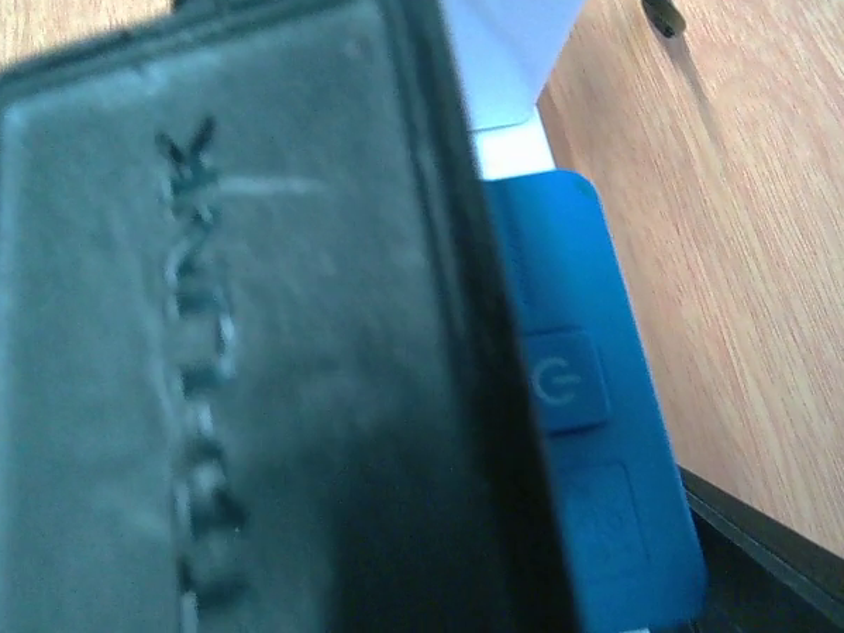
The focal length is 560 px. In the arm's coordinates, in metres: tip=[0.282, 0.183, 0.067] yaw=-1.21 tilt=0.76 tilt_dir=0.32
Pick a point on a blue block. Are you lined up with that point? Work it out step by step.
Blue block: at (576, 422)
Where the gripper would land if lowered straight down: (385, 479)
Gap right in the picture ≈ 0.022 m
Gap up in the picture ≈ 0.009 m
Picture right, in the arm's axes = (cos(yaw), sin(yaw)) = (cos(-1.21), sin(-1.21)) = (0.353, -0.936)
Picture up, in the arm's axes = (-sin(yaw), cos(yaw)) = (0.936, 0.353)
Move = gap right · picture right + gap up · picture up = 0.022 · (0.353, -0.936) + 0.009 · (0.936, 0.353) = (0.016, -0.017) m
New position = tip + move = (0.282, 0.183) + (0.016, -0.017) = (0.298, 0.166) m
Distance to move = √(0.016² + (-0.017)²) = 0.023 m
Lined up (within 0.02 m)? 0.023 ≥ 0.02, so no
